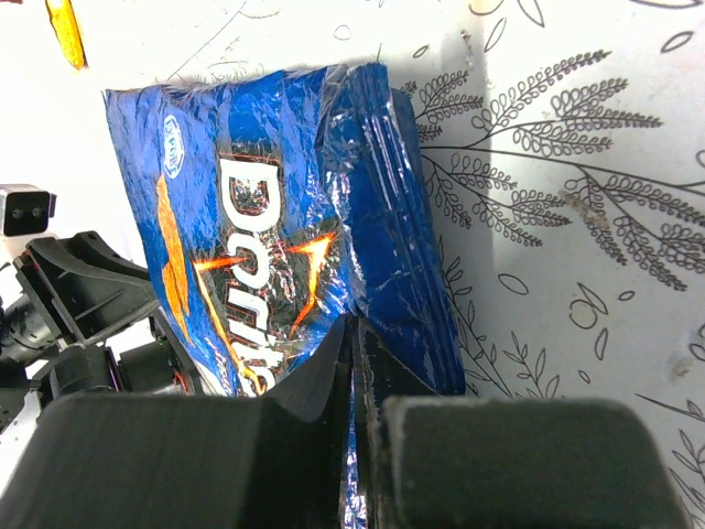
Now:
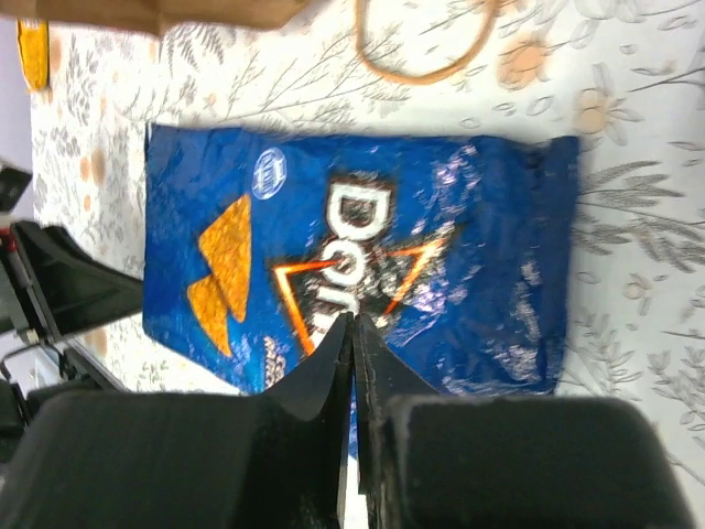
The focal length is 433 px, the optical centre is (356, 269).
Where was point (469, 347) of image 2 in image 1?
hidden
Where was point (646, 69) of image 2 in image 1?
out of view
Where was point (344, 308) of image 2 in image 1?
[254, 315]
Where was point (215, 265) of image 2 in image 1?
[169, 250]
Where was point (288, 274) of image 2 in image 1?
[201, 272]
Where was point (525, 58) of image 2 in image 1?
out of view
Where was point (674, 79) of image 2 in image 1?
out of view
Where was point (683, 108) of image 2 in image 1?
out of view
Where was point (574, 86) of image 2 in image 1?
out of view
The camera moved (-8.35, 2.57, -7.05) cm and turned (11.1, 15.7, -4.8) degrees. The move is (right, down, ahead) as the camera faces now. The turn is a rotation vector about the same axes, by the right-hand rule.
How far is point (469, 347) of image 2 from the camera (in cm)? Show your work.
Same point in image 1: hidden, so can't triangulate
Estimated depth ≈ 18.9 cm
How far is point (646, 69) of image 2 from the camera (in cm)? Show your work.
Same point in image 1: out of view, so can't triangulate
Estimated depth ≈ 15.4 cm
